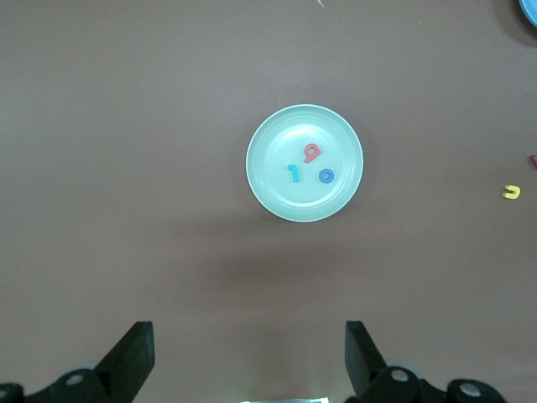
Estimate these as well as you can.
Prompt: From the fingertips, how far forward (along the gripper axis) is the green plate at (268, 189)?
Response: 0.410 meters

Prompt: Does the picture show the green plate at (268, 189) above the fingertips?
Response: yes

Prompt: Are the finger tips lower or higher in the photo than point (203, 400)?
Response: higher

